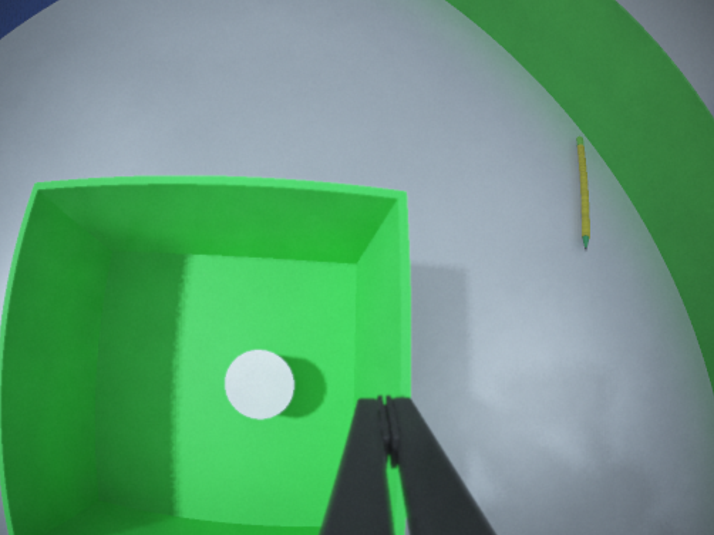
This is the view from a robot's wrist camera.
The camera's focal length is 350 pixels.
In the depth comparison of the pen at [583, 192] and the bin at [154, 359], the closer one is the bin.
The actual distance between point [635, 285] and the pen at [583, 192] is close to 9 centimeters.
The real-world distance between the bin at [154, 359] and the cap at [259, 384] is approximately 6 centimeters.
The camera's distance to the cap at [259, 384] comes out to 14 centimeters.
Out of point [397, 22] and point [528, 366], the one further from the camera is point [397, 22].
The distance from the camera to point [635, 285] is 24 centimeters.
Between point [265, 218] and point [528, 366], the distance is 18 centimeters.
